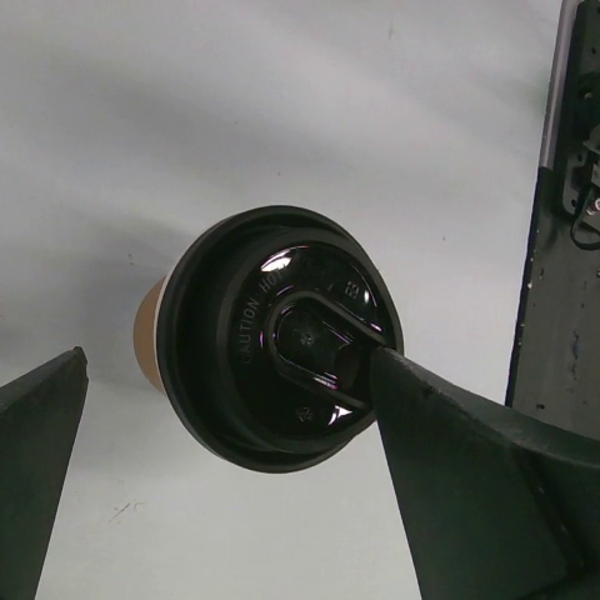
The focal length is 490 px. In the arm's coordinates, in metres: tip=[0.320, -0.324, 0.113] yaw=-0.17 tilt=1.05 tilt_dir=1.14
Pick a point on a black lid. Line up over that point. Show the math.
Black lid: at (275, 313)
Spot straight below the gripper: (225, 361)
Gap right in the image ≈ 0.014 m
Gap up in the image ≈ 0.015 m
Image right, in the arm's axes = (cos(yaw), sin(yaw)) = (cos(-0.17), sin(-0.17)) = (0.986, -0.169)
Image up, in the arm's axes = (-sin(yaw), cos(yaw)) = (0.169, 0.986)
Move = gap right * image right + gap up * image up = 0.014 * (0.986, -0.169) + 0.015 * (0.169, 0.986) = (0.016, 0.012) m
Goal = tip + move = (0.320, -0.324) + (0.016, 0.012) = (0.336, -0.312) m
Distance to move = sqrt(0.016^2 + 0.012^2) = 0.02000 m
Already lined up (within 0.02 m)? 0.02000 >= 0.02, so no
